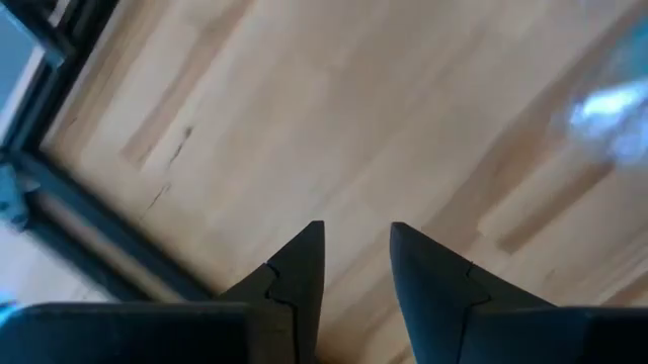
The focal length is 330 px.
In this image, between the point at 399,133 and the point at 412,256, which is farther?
the point at 399,133

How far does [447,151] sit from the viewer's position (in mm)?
278

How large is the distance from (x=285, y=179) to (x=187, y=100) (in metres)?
0.115

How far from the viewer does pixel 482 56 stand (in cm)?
25.8

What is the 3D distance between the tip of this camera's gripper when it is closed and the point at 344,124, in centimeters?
19.0

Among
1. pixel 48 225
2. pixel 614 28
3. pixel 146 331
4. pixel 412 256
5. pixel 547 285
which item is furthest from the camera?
pixel 48 225

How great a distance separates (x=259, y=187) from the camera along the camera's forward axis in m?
0.309

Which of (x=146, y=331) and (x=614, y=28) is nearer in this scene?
(x=146, y=331)

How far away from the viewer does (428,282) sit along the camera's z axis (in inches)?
2.93

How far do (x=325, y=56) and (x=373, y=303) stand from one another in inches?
9.16

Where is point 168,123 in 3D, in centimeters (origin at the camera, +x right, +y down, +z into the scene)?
(-14.9, -5.8, 30.8)

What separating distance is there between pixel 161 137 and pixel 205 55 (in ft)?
0.290

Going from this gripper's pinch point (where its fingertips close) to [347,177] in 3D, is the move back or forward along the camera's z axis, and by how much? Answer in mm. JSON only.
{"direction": "forward", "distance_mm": 185}

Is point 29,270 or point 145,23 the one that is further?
point 29,270

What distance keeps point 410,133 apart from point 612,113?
0.154 m

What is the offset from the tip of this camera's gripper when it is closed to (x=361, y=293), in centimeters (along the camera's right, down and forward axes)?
(2.5, 8.6, 20.7)

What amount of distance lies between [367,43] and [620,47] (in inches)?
7.41

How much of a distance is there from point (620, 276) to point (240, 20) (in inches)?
15.48

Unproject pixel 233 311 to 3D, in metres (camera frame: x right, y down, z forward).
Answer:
(-0.010, 0.014, 0.035)

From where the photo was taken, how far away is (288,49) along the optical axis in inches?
10.95

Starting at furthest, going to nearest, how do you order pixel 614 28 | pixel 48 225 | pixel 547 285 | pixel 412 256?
pixel 48 225 > pixel 547 285 > pixel 614 28 > pixel 412 256

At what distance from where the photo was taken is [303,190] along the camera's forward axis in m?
0.303

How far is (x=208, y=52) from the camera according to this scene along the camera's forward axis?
11.34 inches

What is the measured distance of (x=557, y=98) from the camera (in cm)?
25.6

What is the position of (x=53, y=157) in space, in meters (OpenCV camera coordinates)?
(-0.281, -0.028, 0.333)

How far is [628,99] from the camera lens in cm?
24.9

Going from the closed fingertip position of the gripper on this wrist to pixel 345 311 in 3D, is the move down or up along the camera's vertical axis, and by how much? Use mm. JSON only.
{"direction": "down", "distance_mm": 107}
